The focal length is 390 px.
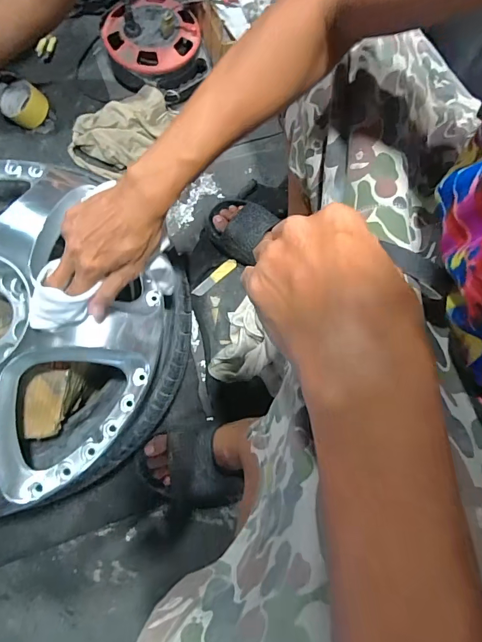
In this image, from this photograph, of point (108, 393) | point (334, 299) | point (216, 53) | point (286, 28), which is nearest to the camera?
point (334, 299)

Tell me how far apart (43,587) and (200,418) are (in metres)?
0.342

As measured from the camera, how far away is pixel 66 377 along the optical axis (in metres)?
0.499

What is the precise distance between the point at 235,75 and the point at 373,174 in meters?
0.160

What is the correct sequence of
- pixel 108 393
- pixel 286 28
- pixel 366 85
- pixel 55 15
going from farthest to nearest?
pixel 55 15 > pixel 108 393 > pixel 366 85 > pixel 286 28

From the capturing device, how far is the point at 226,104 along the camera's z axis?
32.4 centimetres

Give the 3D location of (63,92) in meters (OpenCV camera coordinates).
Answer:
(-0.397, -0.512, 0.785)

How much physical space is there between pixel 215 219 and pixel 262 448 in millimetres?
485

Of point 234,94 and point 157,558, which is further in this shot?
point 157,558

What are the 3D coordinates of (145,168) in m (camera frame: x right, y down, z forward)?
(-0.091, -0.146, 0.346)

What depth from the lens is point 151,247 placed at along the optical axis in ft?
1.284

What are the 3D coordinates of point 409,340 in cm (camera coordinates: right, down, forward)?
(7.0, 0.6, 17.2)

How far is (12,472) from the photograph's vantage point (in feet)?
1.417

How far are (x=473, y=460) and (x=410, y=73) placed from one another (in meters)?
0.392

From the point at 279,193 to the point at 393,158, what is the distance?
1.328 ft

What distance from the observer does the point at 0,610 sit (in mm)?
616

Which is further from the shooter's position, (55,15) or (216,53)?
(216,53)

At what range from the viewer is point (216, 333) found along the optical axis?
72.6cm

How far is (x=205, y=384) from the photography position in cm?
71.9

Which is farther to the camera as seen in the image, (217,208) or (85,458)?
(217,208)

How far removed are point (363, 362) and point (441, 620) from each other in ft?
0.298

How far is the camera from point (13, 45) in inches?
25.25

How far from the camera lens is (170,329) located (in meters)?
0.560
